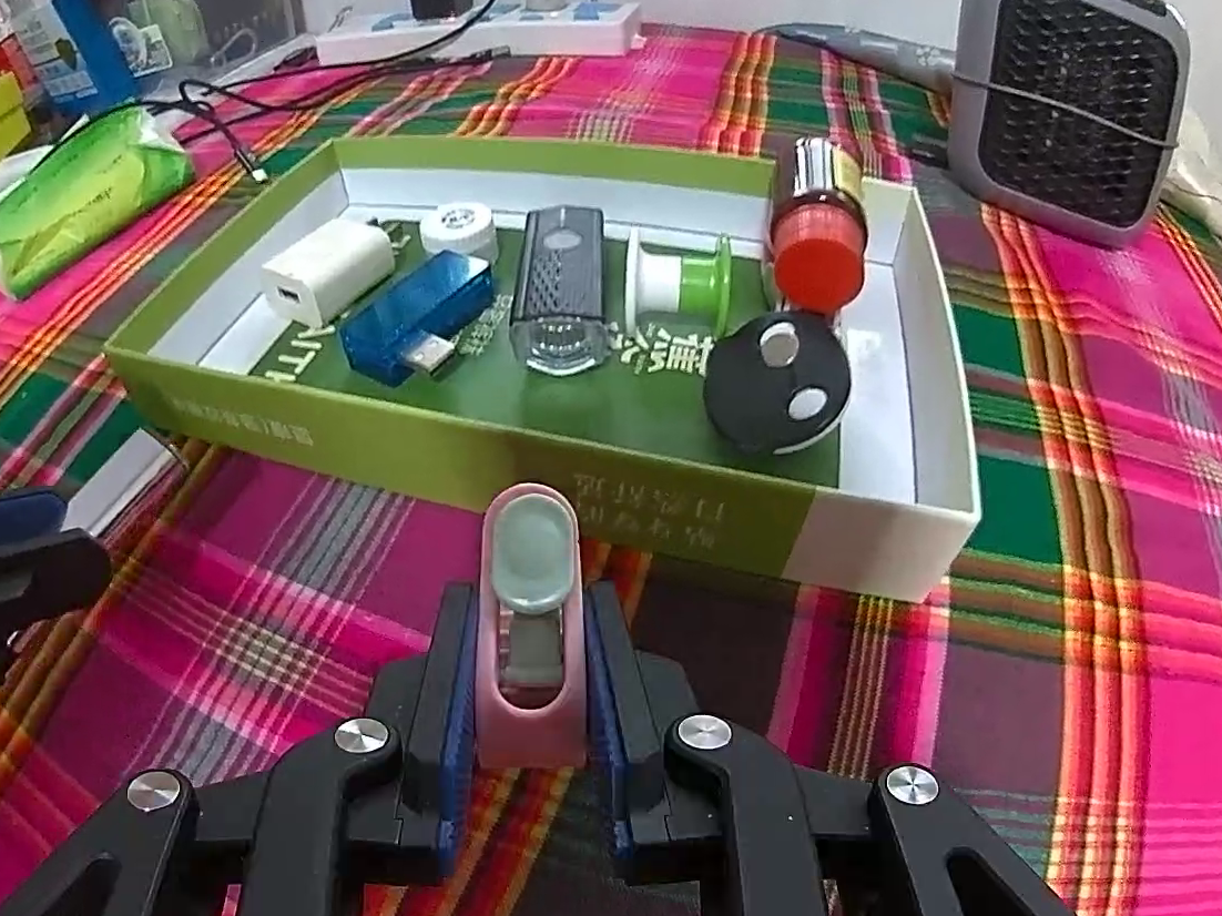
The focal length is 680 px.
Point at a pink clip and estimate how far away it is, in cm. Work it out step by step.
Location: (541, 735)
Opposite edges: (477, 627), (584, 625)
Apparent span = √((584 − 477)² + (627 − 625)²) = 107 px
Real span ≈ 1.7 cm
Depth = focal length × real span ÷ apparent span = 680 × 1.7 ÷ 107 = 10.8 cm
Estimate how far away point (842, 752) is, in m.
0.12
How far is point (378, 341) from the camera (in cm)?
19.8
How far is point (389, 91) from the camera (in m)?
0.41
